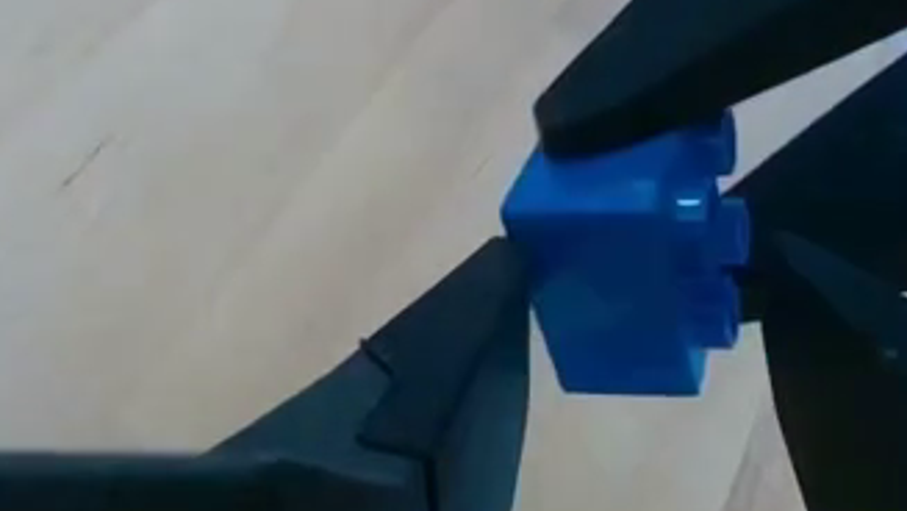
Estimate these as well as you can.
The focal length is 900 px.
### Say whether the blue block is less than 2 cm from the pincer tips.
yes

